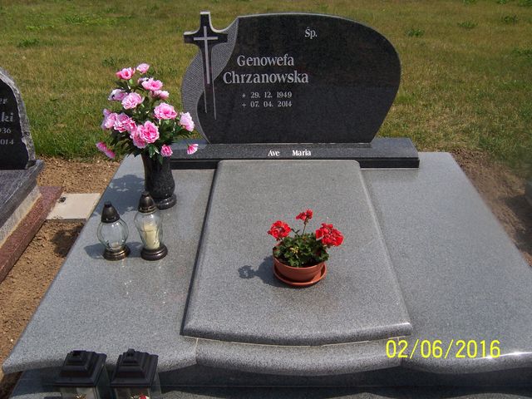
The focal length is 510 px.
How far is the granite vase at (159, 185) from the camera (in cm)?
210.2
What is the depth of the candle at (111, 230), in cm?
194.0
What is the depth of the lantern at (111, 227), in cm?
194.0
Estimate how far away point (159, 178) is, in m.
2.034
